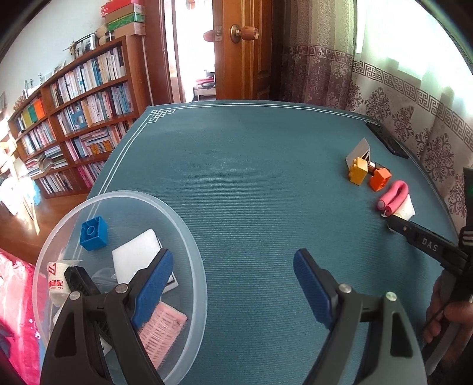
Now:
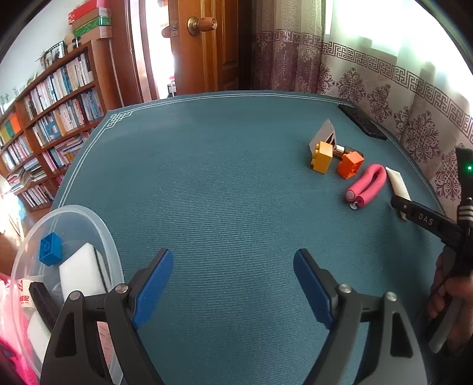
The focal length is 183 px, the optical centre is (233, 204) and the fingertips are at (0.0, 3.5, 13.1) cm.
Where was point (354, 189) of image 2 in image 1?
[384, 200]
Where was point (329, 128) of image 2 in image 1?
[365, 146]
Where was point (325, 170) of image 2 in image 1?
[360, 182]
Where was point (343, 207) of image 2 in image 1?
[373, 215]
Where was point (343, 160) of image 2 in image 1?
[375, 174]
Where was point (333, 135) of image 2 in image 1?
[368, 152]
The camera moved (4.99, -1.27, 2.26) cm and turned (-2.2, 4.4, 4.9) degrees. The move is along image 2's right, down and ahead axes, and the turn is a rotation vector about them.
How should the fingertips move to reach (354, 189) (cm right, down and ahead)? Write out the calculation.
In image 1: (384, 200)
Lens distortion: too large to triangulate
Depth by eye ≈ 18.8 cm
Right of the camera ≈ 14.9 cm
Down from the camera ≈ -1.9 cm
Offset = (right, down, depth) - fingertips = (14.9, -1.9, 18.8) - (0.0, 3.5, 13.1) = (14.9, -5.4, 5.7) cm
Is that point where the fingertips would close? no
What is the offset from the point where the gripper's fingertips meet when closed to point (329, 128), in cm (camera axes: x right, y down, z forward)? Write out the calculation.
In image 1: (365, 146)
Lens distortion: too large to triangulate
Depth by eye ≈ 21.6 cm
Right of the camera ≈ 13.6 cm
Down from the camera ≈ -10.7 cm
Offset = (right, down, depth) - fingertips = (13.6, -10.7, 21.6) - (0.0, 3.5, 13.1) = (13.6, -14.2, 8.5) cm
Is that point where the fingertips would close? no
